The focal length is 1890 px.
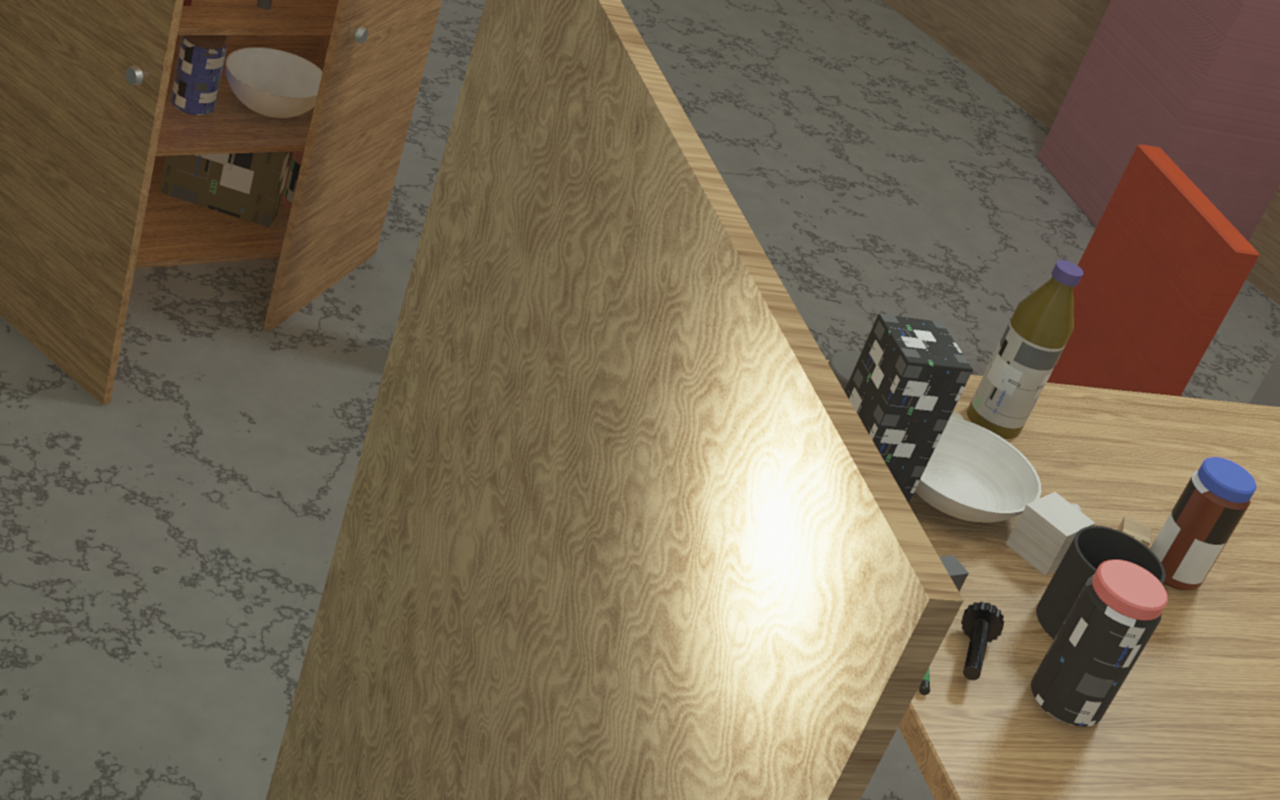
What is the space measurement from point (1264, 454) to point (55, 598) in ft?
5.149

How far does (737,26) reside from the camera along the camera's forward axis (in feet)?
16.429

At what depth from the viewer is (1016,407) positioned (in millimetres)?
2034

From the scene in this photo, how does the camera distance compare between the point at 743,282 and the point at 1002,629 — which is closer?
the point at 743,282

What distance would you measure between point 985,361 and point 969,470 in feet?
6.448

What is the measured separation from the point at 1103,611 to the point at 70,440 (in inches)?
68.44

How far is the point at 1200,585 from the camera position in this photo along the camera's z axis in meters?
1.919

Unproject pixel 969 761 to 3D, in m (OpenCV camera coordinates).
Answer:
(0.279, 0.306, 1.597)

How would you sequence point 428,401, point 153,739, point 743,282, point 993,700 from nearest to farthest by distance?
point 743,282
point 993,700
point 428,401
point 153,739

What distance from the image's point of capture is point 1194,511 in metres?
1.867

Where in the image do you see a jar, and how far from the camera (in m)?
[1099,643], 1.624 m

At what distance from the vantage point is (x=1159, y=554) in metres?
1.908

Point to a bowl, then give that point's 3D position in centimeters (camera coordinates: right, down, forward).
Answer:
[978, 475], at (35.3, 7.9, 196.4)

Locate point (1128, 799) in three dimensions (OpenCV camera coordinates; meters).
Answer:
(0.420, 0.343, 1.619)

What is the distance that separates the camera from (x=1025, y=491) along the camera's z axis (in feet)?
6.322

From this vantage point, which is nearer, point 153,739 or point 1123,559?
point 1123,559

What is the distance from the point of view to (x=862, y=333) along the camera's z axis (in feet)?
12.568

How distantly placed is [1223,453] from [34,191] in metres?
1.772

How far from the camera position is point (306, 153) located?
3020mm
